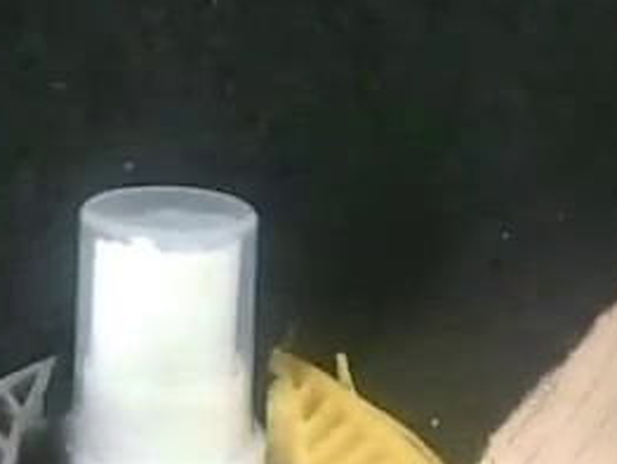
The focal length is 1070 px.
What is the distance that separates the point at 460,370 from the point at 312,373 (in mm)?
22

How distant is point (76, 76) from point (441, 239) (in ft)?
0.15

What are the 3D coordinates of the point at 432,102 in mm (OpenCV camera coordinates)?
(14, -15, 125)

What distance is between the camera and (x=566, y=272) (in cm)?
13.3

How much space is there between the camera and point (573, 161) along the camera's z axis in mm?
129

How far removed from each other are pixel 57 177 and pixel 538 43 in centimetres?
5.7

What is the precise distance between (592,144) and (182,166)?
48mm

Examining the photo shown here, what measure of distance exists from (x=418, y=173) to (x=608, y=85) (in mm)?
23

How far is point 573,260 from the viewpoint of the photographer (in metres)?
0.13

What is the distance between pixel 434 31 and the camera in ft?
0.40

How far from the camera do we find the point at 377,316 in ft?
0.43

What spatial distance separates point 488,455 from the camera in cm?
14.0

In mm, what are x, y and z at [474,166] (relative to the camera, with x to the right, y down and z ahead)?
(19, -8, 128)

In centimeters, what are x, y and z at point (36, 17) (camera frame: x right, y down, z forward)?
(-3.0, -2.4, 11.7)

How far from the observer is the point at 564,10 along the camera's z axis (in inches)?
4.87

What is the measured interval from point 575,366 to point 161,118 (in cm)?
6.0

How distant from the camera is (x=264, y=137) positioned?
0.407ft

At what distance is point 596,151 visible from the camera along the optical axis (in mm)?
129
